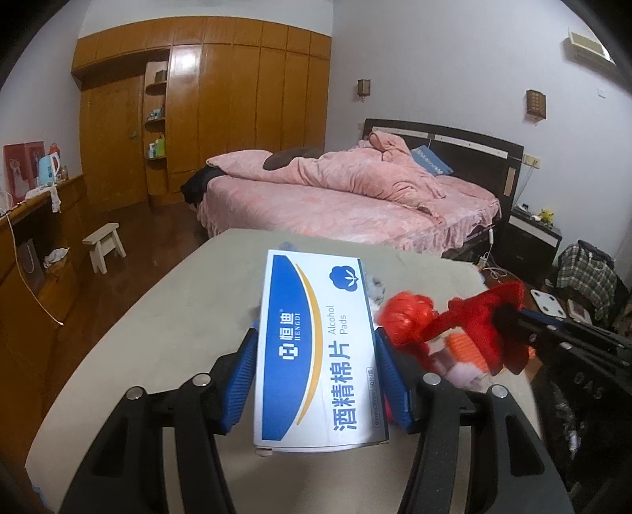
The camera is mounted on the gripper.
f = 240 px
distance from camera to the crumpled red cloth at pixel (482,320) (metres): 0.142
distance from camera to the red plastic ball-shaped bag at pixel (406,316) (metres): 0.227
distance from camera to the beige table at pixel (158,328) (metres): 0.262
